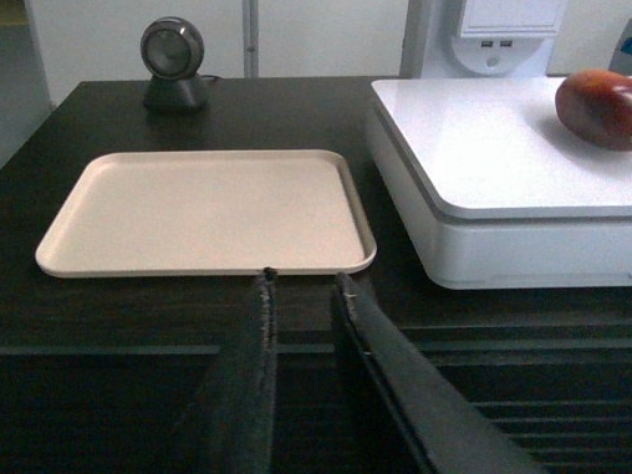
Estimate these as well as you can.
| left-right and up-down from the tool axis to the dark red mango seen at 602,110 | 0.27 metres right, 0.08 metres down |
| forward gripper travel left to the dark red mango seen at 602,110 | 0.30 metres |
